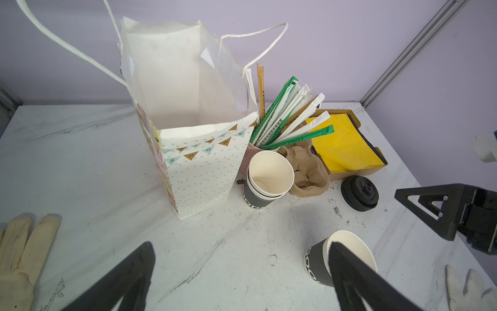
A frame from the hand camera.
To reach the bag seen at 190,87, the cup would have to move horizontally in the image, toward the left.
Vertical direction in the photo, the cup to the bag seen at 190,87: up.
